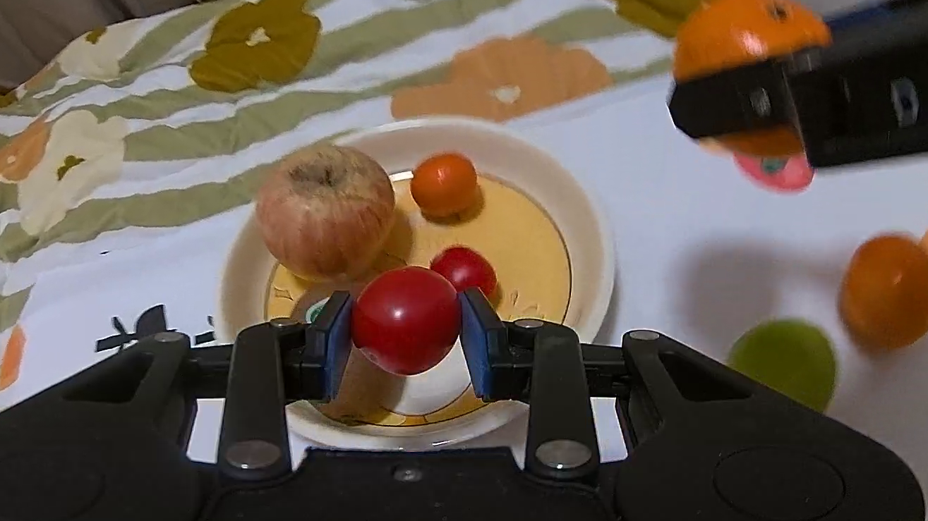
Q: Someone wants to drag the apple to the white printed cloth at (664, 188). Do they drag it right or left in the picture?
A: Right.
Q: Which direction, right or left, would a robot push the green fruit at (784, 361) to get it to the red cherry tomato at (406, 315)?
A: Left.
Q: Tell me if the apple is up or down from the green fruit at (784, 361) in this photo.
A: Up.
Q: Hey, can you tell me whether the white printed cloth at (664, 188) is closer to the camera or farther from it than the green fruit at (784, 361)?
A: Farther.
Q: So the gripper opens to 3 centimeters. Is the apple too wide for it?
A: Yes.
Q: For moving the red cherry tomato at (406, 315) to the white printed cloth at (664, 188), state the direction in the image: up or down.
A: Up.
